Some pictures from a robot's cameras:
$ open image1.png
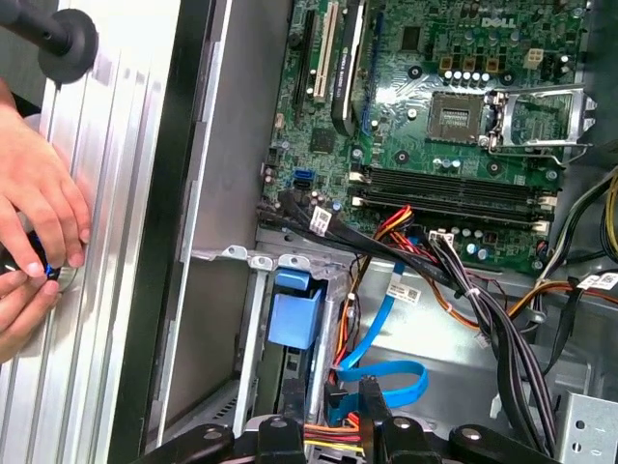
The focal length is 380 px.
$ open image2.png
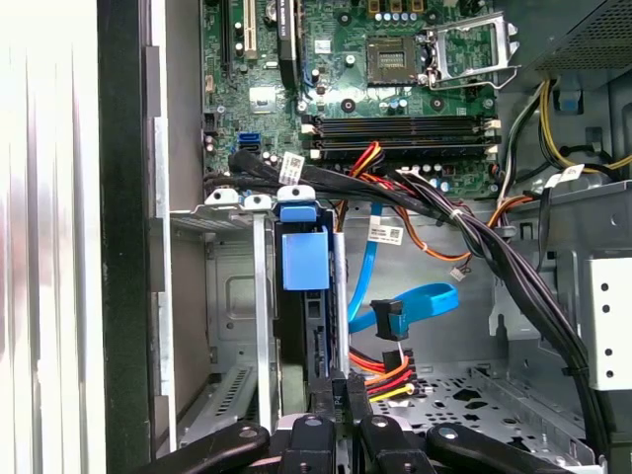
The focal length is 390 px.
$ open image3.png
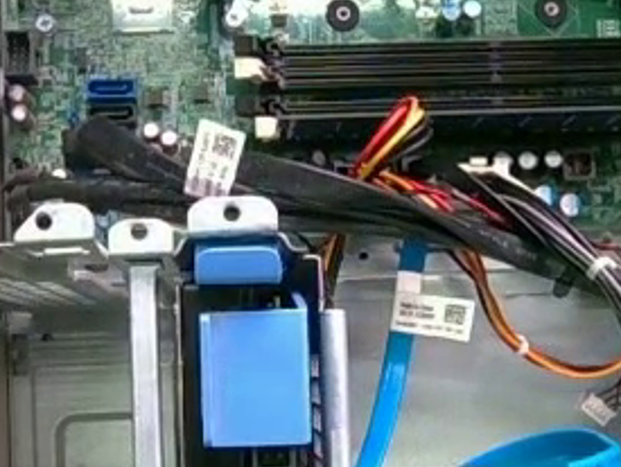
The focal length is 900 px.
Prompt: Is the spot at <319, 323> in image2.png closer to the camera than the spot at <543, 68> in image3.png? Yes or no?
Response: yes

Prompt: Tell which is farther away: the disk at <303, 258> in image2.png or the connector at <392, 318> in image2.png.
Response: the connector

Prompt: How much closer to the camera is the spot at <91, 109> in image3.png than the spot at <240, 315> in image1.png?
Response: 2.0 inches

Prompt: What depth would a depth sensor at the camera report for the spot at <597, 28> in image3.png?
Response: about 13.3 inches

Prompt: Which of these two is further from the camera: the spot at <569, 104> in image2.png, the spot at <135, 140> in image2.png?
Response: the spot at <569, 104> in image2.png

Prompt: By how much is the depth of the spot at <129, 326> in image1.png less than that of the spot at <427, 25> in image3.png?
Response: 5.0 inches

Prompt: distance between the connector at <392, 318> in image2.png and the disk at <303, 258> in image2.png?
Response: about 2.6 inches

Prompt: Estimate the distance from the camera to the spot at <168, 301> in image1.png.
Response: about 8.1 inches

